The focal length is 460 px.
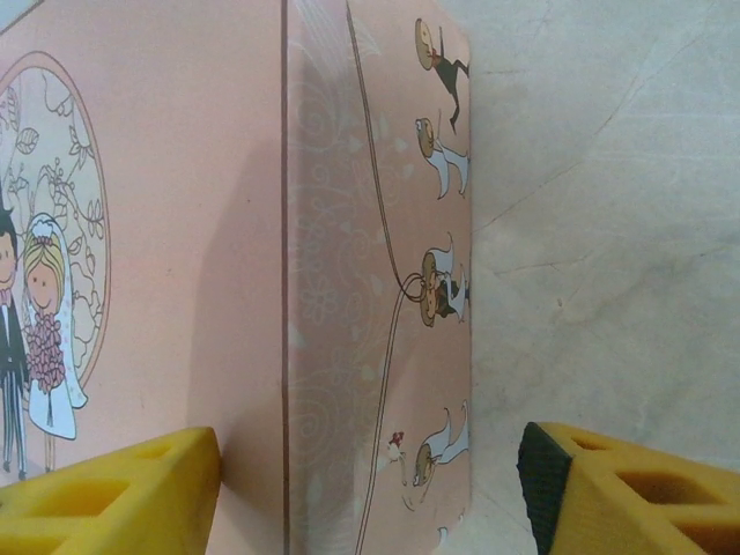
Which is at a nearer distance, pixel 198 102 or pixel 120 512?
pixel 120 512

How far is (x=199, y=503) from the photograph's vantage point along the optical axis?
8.3cm

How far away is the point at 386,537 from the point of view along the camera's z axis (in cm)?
10.9

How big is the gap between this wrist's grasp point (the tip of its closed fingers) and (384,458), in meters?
0.017

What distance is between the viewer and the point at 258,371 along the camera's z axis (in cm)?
8.8

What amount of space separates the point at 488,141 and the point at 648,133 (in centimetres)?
4.5

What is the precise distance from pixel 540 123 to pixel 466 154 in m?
0.024

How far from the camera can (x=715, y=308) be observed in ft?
0.377

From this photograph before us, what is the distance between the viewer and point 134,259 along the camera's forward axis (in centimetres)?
11.1

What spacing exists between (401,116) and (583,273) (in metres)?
0.070

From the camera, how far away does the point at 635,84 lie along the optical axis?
123 mm

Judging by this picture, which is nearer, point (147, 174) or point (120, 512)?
point (120, 512)

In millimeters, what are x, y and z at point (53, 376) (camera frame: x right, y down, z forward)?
(-98, 31, 141)

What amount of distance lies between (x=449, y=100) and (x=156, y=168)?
0.285 feet

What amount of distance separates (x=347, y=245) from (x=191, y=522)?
0.059 m

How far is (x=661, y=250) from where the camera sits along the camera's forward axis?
121 mm

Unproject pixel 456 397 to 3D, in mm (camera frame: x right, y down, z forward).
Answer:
(29, 37, 142)

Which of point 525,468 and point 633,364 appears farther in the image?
point 633,364

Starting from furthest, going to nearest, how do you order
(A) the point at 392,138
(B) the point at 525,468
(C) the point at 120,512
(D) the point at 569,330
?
(D) the point at 569,330, (A) the point at 392,138, (B) the point at 525,468, (C) the point at 120,512

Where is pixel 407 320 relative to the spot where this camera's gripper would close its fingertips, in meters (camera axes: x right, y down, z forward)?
(0.009, -0.024, 0.023)

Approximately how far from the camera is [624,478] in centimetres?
7.1

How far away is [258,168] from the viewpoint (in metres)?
0.086

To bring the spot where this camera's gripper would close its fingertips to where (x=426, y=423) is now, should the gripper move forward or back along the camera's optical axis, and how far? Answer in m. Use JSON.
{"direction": "forward", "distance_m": 0.032}

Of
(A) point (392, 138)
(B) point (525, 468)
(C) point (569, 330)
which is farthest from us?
(C) point (569, 330)

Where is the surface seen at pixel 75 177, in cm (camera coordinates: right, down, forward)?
(-8.2, -2.9, 12.7)

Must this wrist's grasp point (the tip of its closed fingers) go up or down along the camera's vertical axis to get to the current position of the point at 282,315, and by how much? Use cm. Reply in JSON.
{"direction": "up", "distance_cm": 2.8}

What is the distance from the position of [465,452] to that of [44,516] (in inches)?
4.63
